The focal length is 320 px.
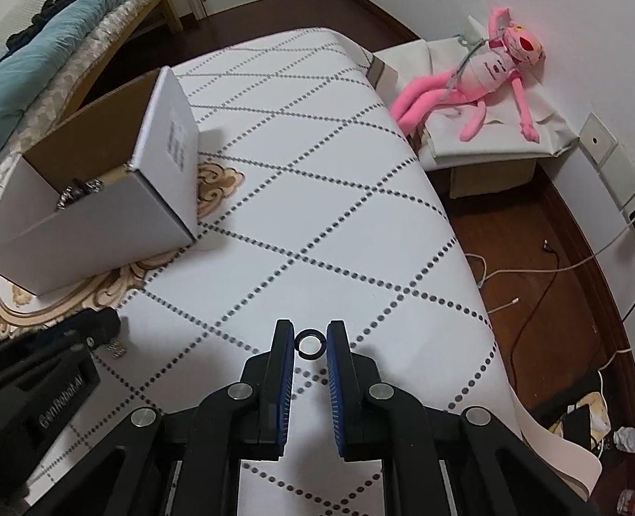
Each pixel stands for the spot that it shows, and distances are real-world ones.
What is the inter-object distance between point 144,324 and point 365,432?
15.6cm

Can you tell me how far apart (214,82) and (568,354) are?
2.526 ft

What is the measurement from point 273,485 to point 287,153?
20.5 cm

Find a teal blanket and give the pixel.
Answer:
(56, 50)

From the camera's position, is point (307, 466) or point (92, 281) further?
point (92, 281)

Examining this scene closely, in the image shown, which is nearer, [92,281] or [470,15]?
[92,281]

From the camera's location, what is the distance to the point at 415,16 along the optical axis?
86.4 centimetres

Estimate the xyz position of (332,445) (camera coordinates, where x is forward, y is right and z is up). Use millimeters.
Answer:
(129, 7, -88)

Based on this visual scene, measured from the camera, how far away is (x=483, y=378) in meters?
0.131

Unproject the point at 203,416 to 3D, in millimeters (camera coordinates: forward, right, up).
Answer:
(64, -26, -37)

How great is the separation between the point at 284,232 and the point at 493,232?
610 mm

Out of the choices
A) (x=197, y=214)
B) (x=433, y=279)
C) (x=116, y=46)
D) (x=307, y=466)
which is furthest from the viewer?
(x=116, y=46)

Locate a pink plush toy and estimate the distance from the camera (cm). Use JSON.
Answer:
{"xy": [492, 75], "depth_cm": 50.4}

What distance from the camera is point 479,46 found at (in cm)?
51.1

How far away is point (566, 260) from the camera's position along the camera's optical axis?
1.859ft

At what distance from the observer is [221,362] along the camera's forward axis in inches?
6.07

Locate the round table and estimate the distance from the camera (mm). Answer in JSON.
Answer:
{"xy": [338, 188], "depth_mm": 193}

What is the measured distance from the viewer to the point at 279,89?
0.255 metres

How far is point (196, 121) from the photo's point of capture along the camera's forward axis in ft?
0.827

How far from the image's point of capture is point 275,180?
0.204 meters
